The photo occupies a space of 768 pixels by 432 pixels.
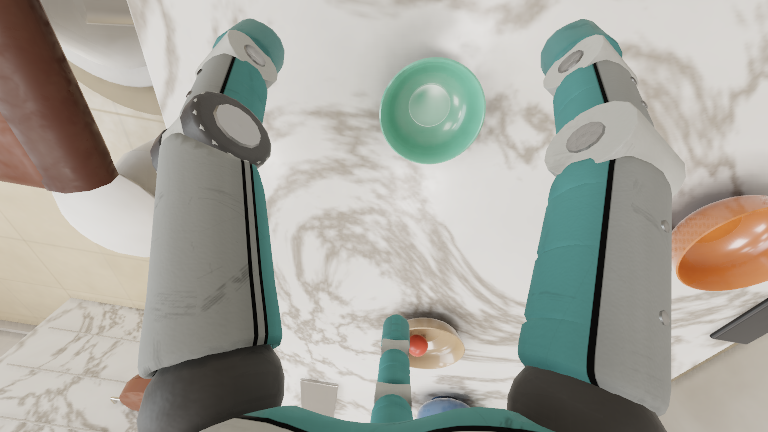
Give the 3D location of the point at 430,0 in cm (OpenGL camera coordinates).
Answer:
(3.8, 17.4, -22.8)

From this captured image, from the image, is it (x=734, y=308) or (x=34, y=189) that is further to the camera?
(x=34, y=189)

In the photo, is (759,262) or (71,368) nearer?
(759,262)

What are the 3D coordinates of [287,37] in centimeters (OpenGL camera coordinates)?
(-8.6, 15.9, -25.2)

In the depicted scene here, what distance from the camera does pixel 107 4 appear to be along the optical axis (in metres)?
0.491

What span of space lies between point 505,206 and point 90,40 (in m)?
1.221

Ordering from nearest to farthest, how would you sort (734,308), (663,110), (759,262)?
1. (663,110)
2. (759,262)
3. (734,308)

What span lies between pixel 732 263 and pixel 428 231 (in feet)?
1.153

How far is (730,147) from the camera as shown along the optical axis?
0.277 metres

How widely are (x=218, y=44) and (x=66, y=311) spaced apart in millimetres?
2844

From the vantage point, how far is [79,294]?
76.37 inches

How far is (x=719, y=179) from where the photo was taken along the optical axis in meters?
0.297

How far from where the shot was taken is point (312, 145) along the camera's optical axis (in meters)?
0.311

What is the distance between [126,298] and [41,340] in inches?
17.55

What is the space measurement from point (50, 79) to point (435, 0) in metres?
0.662

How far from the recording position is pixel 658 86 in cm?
25.1

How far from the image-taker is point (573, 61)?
0.075m

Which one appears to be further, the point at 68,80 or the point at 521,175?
the point at 68,80

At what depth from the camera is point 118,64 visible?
0.954m

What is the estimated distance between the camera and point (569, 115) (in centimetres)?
6.5

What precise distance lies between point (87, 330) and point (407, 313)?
2.433 meters

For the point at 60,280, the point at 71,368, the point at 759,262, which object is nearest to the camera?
the point at 759,262

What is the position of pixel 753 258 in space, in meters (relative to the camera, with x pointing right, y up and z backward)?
(0.417, -0.048, -0.319)
